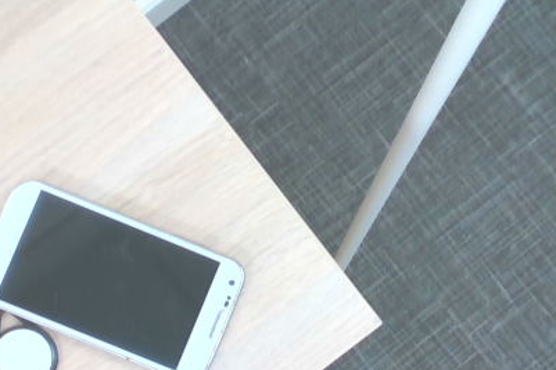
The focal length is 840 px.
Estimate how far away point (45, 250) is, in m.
0.442
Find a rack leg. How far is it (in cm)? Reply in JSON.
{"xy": [437, 99], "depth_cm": 56.5}
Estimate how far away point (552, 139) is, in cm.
119.4
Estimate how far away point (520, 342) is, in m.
1.174
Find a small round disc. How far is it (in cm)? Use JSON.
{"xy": [21, 360], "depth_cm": 44.2}
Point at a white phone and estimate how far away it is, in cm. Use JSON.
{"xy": [110, 282], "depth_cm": 44.2}
